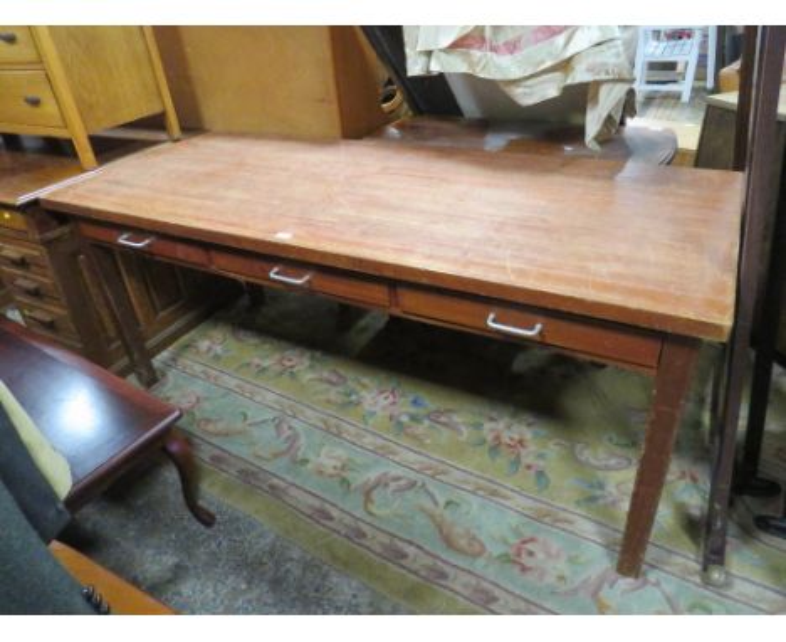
Q1. The dark wooden furniture leg @ (657, 447): how wide? Measure in feet. Just the number.
A1. 0.2

Q2. Give me the longest visible dimension of the table drawer @ (533, 326). Measure in feet. Just the number.
A2. 1.8

